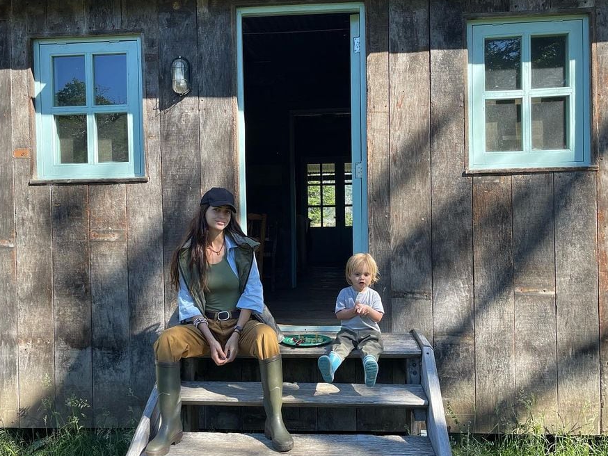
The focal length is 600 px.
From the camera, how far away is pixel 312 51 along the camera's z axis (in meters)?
7.93

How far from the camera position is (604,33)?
3.57 metres

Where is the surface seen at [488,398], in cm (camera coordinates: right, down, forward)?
(111, 103, 363)

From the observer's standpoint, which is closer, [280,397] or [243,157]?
[280,397]

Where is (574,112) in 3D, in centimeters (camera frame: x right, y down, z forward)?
(161, -68, 362)

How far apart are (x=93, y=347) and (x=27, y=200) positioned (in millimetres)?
1037

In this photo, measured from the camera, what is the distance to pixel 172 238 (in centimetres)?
380

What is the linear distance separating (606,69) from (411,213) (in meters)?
1.40

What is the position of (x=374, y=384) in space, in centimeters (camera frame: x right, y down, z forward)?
(38, 85, 325)

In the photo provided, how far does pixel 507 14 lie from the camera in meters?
3.61

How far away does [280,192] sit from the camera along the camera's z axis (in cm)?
876

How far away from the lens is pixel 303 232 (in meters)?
9.81

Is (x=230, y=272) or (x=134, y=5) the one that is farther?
(x=134, y=5)

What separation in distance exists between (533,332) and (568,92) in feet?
4.75

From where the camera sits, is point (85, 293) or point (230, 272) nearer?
point (230, 272)

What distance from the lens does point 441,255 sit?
3665 mm

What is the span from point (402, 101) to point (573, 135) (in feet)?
3.40

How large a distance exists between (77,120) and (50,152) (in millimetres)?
275

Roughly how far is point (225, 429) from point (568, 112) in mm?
2820

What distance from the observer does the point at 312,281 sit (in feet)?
27.5

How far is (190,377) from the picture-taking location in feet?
11.2
